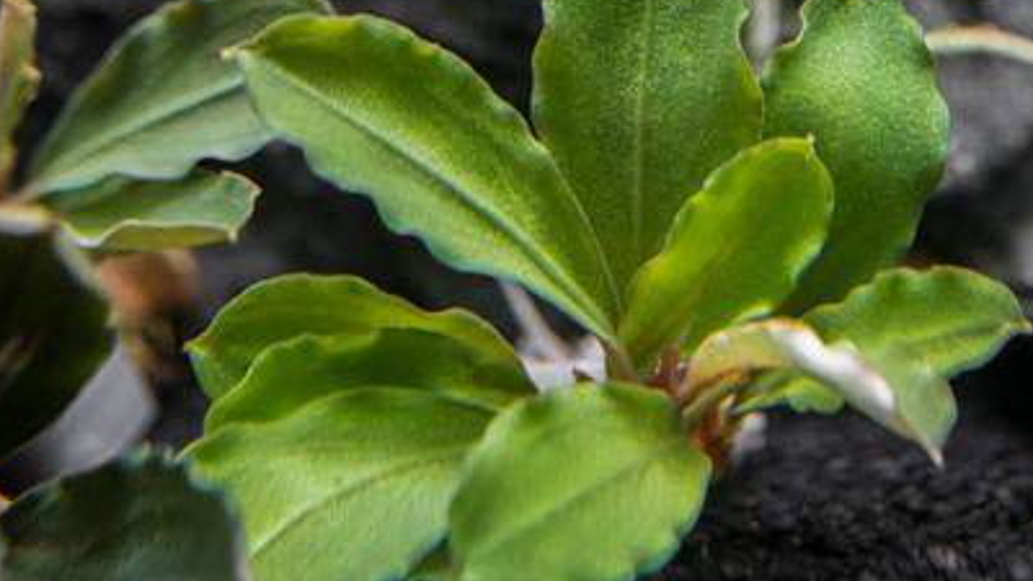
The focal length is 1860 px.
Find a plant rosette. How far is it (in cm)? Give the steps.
Pixel: (605, 238)
Endpoints: (241, 509), (923, 45)
Span in the image = √((923 - 241)² + (509 - 45)²) = 825 px
Real span ≈ 4.4 cm
Depth = focal length · real span / span in the image = 1860 · 4.4 / 825 = 9.9 cm
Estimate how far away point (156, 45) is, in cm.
11.8
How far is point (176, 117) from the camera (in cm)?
11.6
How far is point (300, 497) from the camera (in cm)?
9.6
